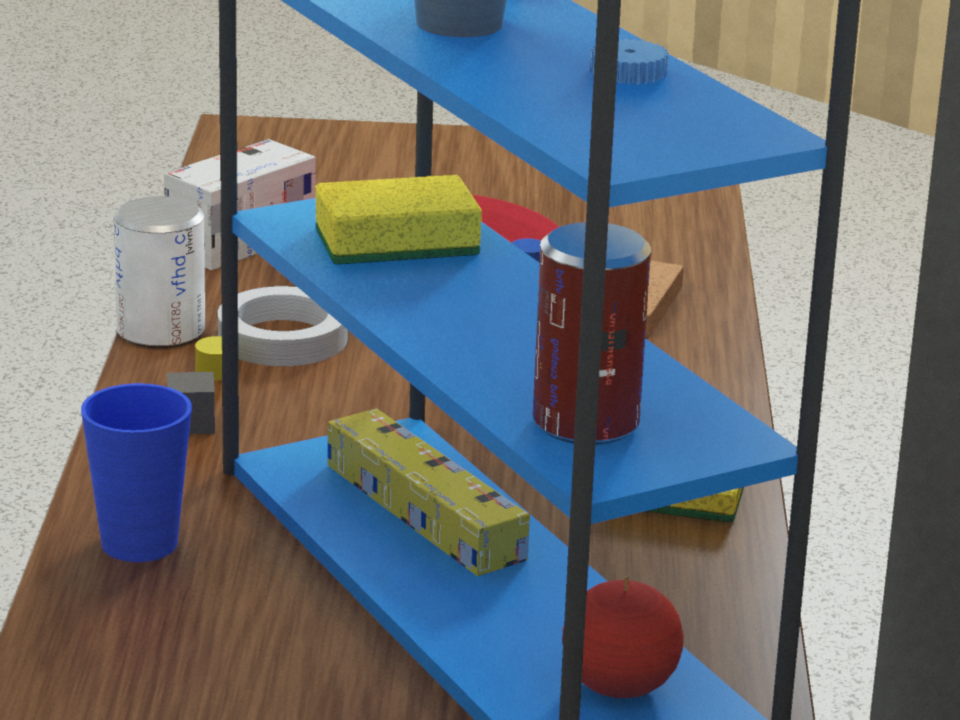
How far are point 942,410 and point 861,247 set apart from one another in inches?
86.14

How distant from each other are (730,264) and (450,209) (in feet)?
2.01

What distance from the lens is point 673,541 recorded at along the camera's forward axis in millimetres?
1946

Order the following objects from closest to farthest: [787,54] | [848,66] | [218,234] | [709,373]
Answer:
1. [848,66]
2. [709,373]
3. [218,234]
4. [787,54]

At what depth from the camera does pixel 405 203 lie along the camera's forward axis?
6.120ft

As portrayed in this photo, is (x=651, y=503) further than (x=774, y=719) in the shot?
No

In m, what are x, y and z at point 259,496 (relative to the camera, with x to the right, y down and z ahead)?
(-0.164, 0.101, 1.980)

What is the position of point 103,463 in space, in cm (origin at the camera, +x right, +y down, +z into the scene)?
(-26.2, 7.2, 185.6)

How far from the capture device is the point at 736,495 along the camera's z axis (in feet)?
6.46

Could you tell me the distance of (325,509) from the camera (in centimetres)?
194.5

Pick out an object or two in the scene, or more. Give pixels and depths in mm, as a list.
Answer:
- sponge [397, 219]: 1848 mm

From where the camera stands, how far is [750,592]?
1.88 metres

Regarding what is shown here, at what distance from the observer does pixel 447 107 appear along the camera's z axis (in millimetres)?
1599

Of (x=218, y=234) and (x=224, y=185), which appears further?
(x=218, y=234)

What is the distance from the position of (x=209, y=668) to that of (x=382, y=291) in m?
0.28

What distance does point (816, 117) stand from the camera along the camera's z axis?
536.7 cm

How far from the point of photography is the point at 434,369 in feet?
5.59

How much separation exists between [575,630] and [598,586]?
15.2cm
